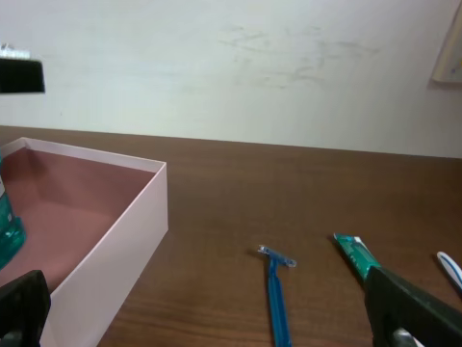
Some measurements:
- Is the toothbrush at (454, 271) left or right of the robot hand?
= right
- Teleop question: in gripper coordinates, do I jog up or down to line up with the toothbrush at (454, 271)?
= down
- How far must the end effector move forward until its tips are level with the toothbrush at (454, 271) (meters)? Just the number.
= 0.181
